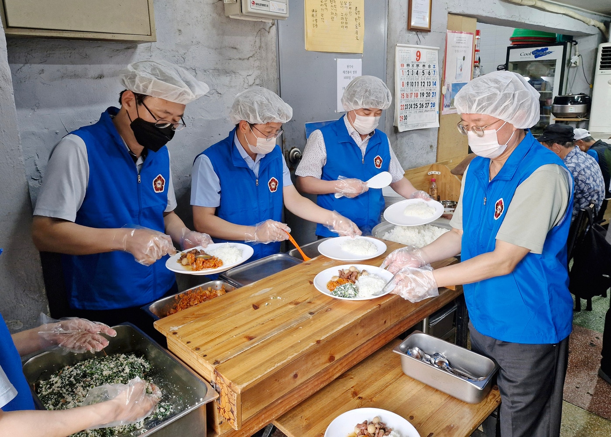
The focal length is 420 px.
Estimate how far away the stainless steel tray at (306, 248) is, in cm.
259.8
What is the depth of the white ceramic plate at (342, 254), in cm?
228.9
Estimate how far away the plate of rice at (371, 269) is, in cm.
183.8
